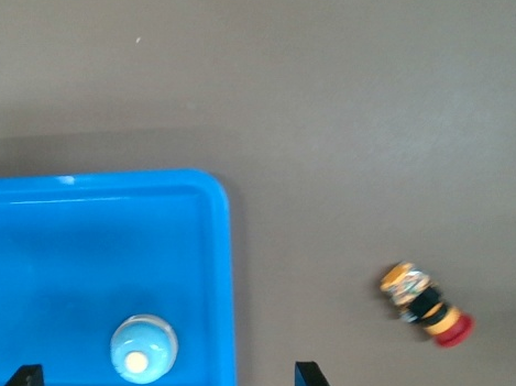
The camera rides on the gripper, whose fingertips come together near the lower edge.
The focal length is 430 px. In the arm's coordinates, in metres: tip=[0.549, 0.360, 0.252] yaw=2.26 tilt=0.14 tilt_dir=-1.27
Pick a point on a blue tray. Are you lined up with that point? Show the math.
Blue tray: at (24, 269)
Going straight down, the gripper lands at: (216, 267)
Offset right in the picture ≈ -0.197 m
Offset up in the picture ≈ -0.010 m
Picture right, in the arm's axes = (cos(yaw), sin(yaw)) = (cos(2.26), sin(2.26)) = (-0.636, 0.772)
Picture up, in the arm's axes = (-sin(yaw), cos(yaw)) = (-0.772, -0.636)
Move = offset right × picture right + offset up × picture up = -0.197 × (-0.636, 0.772) + (-0.010) × (-0.772, -0.636) = (0.133, -0.146) m
New position = tip + move = (0.549, 0.360) + (0.133, -0.146) = (0.682, 0.214) m
Distance to move = √(0.133² + (-0.146)²) = 0.197 m
Lined up (within 0.02 m)? 0.197 ≥ 0.02, so no
